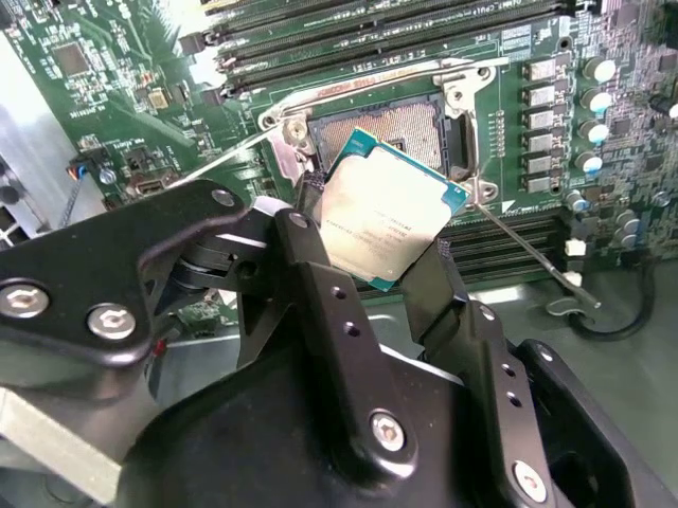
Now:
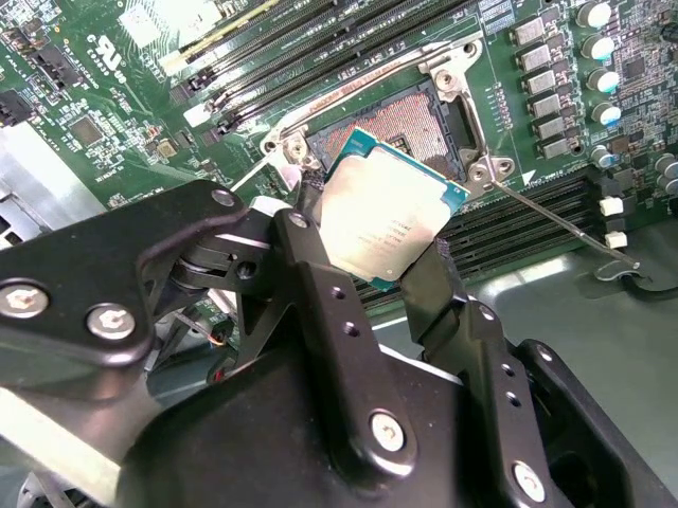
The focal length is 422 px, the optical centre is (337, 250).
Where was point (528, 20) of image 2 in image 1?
[542, 59]
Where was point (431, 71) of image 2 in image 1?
[444, 85]
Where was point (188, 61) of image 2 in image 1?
[207, 13]
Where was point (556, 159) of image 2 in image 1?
[536, 194]
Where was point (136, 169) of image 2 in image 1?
[118, 113]
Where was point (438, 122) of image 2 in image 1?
[438, 135]
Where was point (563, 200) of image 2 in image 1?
[530, 234]
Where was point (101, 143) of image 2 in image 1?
[85, 76]
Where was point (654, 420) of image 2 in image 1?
hidden
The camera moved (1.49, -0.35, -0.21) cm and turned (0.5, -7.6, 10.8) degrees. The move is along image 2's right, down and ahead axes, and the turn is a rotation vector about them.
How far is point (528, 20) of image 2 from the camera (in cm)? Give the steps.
In image 1: (542, 59)
Lens distortion: small
With the camera's turn undone = (542, 59) rotated by (-0.5, 7.6, -10.8) degrees = (572, 7)
Shift in x = 572 - 528 = 44 px
Pixels from centre = 572 - 337 = 235 px
Depth = (focal length * move right - pixels from centre * move ahead) / shift = (422 * 1.49 - 235 * (-0.21)) / 44 = (628.78 - (-49.35)) / 44 = 678.13 / 44 = 15.4 cm
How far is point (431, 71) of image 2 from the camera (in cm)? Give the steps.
In image 1: (444, 85)
Lens distortion: small
With the camera's turn undone = (444, 85) rotated by (-0.5, 7.6, -10.8) degrees = (471, 60)
Shift in x = 471 - 431 = 40 px
Pixels from centre = 471 - 337 = 134 px
Depth = (focal length * move right - pixels from centre * move ahead) / shift = (422 * 1.49 - 134 * (-0.21)) / 40 = (628.78 - (-28.14)) / 40 = 656.92 / 40 = 16.4 cm
